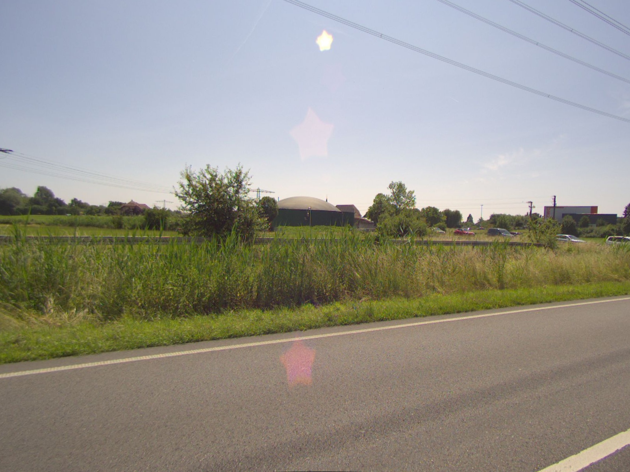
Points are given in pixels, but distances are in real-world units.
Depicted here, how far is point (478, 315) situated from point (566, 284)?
235 inches

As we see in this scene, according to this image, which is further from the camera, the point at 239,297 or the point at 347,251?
the point at 347,251

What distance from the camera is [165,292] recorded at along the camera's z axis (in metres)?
7.25

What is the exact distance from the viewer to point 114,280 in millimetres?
7359

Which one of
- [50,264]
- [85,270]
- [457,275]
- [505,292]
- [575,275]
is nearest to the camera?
[50,264]

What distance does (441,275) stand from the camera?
1132 centimetres

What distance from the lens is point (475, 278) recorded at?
11.7 m

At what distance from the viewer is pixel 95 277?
24.4ft

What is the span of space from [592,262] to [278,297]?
14214 mm

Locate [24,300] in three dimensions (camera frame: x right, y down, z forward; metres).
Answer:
(-5.02, 1.07, 6.76)

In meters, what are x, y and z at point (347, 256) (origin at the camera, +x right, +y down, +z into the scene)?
(0.84, 0.50, 9.91)

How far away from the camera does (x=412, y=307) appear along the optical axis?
787cm

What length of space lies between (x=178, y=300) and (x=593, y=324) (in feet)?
25.2

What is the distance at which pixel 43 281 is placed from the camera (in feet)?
24.0

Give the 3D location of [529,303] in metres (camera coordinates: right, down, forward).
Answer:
(5.09, 1.53, 9.12)

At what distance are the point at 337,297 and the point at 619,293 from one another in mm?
8316

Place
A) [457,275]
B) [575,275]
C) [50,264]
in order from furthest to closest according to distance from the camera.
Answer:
[575,275] → [457,275] → [50,264]

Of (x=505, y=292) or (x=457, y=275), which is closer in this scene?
(x=505, y=292)

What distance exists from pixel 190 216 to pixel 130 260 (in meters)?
8.96

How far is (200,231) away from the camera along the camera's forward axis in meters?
16.0

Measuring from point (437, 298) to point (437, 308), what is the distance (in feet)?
1.07

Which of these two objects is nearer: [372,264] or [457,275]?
[372,264]

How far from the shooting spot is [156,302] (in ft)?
24.1
